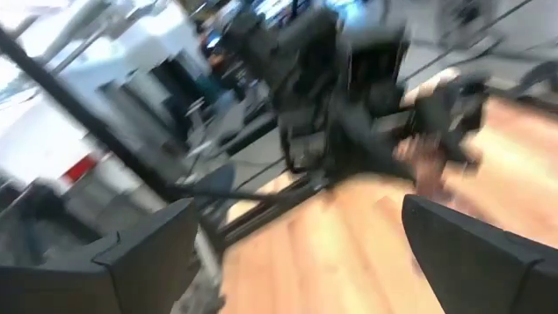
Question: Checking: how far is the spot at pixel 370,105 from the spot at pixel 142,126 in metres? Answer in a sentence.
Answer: The distance of the spot at pixel 370,105 from the spot at pixel 142,126 is about 4.62 m.

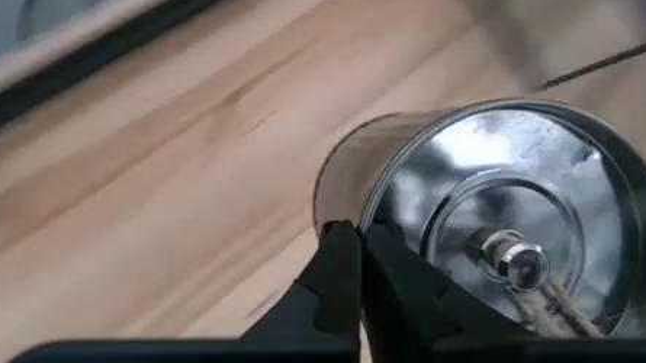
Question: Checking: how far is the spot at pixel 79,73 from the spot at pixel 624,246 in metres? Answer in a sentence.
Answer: The distance of the spot at pixel 79,73 from the spot at pixel 624,246 is about 0.32 m.

